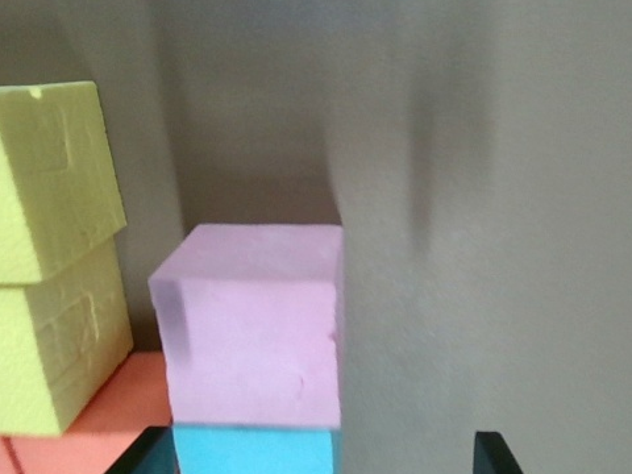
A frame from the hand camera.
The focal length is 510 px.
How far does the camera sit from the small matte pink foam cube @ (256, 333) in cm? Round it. 17
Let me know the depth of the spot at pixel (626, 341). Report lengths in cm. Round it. 22
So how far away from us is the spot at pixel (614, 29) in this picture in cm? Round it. 18
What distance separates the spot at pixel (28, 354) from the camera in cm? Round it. 18
